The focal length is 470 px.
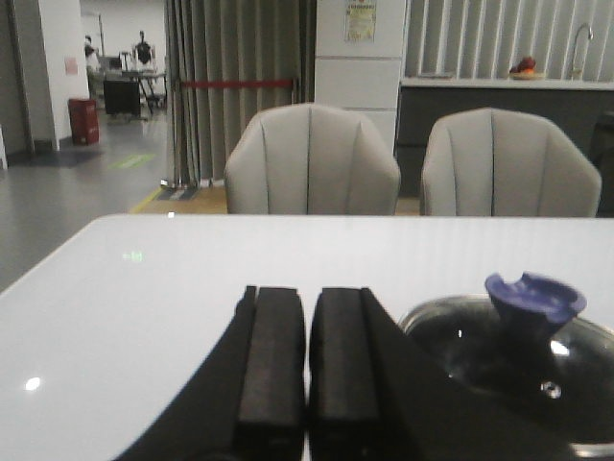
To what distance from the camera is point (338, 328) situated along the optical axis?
98mm

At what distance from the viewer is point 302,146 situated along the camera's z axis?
135.0 centimetres

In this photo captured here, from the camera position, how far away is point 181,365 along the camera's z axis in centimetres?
45.8

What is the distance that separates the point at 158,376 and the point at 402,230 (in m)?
0.525

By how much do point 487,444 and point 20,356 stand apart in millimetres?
517

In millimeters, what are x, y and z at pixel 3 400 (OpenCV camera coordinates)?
(-259, 163, 402)

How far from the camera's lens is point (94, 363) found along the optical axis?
45.7cm

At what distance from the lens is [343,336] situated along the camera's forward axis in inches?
3.77

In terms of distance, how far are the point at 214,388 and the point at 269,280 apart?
1.891 ft

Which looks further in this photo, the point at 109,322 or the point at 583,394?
the point at 109,322

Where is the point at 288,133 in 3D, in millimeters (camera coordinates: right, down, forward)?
(-55, -216, 1337)

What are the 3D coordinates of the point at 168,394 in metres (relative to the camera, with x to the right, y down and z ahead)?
(-0.123, 0.163, 0.417)

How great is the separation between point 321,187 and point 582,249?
2.365ft

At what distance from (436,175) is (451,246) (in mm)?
503

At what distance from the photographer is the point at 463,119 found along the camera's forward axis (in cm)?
132.9

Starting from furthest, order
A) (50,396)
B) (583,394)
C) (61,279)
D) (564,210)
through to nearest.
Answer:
(564,210) > (61,279) > (50,396) > (583,394)

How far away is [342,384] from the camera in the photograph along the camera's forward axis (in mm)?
83

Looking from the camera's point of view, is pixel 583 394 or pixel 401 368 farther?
pixel 583 394

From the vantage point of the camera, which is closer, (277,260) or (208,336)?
(208,336)

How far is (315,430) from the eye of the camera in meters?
0.077

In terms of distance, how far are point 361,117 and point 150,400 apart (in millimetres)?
1067

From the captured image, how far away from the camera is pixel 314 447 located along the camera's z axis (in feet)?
0.256

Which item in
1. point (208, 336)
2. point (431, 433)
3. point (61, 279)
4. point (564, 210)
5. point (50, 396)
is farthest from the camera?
point (564, 210)
